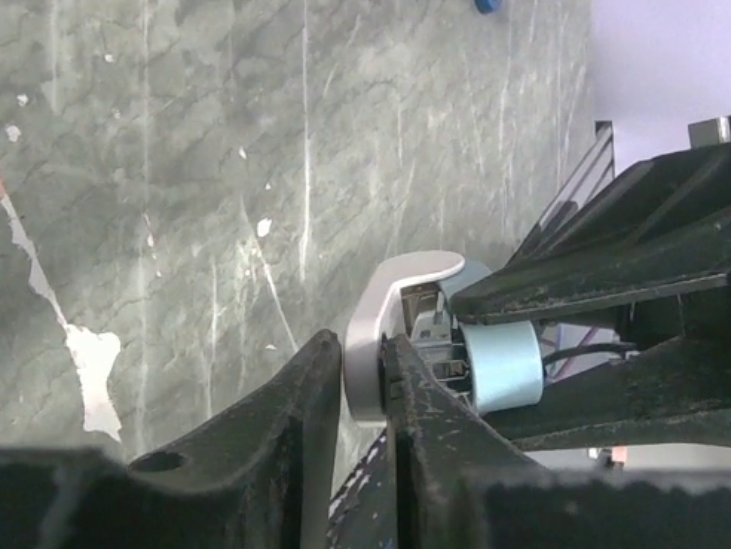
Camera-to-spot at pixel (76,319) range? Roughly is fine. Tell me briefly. Approximately 18 cm.
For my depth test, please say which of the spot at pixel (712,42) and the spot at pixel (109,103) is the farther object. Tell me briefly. Farther: the spot at pixel (712,42)
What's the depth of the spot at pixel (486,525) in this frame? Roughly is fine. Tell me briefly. 3 cm or so.
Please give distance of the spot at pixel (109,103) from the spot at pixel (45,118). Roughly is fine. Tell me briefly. Roughly 2 cm in a straight line.
